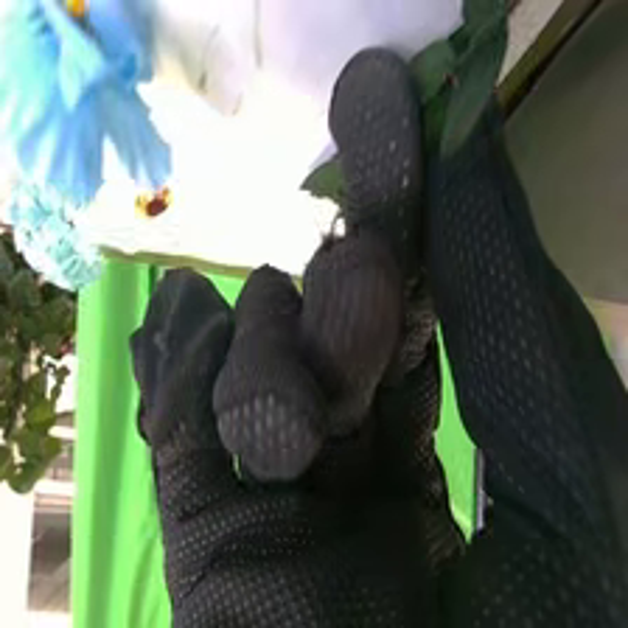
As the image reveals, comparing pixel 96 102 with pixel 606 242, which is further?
pixel 606 242

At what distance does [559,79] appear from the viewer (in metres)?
0.078

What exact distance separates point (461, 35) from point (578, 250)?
155 mm

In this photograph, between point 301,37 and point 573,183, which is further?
point 573,183

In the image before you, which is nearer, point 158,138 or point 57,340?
point 158,138

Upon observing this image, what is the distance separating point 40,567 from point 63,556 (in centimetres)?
17.4

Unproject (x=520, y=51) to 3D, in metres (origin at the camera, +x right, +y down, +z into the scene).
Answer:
(0.046, -0.034, 0.072)

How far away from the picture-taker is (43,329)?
2.366 m

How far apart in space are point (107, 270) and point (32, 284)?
1.635 metres

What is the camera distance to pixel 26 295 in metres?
2.250

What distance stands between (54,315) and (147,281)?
5.889 feet

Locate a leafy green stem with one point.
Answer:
(475, 71)

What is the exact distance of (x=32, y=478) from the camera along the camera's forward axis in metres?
2.356

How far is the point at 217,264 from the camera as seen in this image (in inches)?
12.66

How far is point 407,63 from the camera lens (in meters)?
0.072

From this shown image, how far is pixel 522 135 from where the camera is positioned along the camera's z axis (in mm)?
97

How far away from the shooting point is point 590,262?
7.35 inches

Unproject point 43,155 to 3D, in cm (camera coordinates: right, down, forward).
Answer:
(-5.4, -1.7, 6.2)
